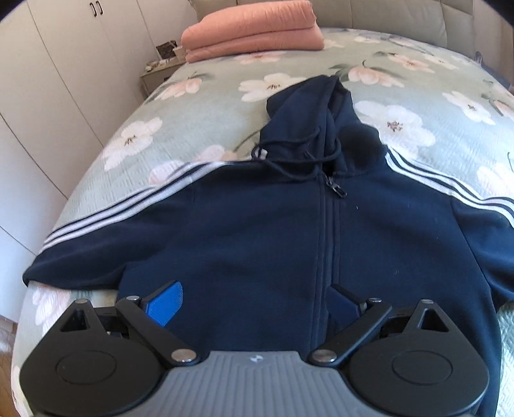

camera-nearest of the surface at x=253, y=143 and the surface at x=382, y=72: The surface at x=253, y=143
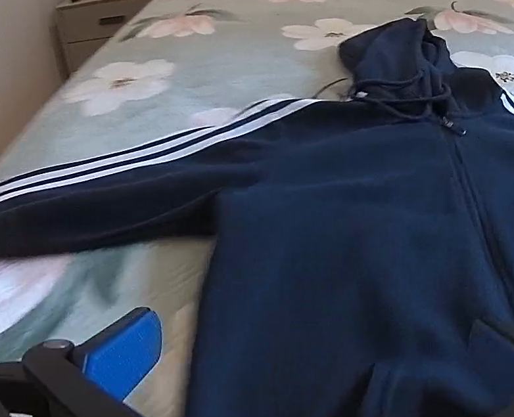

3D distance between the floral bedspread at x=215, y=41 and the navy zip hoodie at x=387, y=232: 584 mm
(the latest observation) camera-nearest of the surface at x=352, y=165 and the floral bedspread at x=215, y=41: The surface at x=352, y=165
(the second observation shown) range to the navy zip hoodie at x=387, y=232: 420 mm
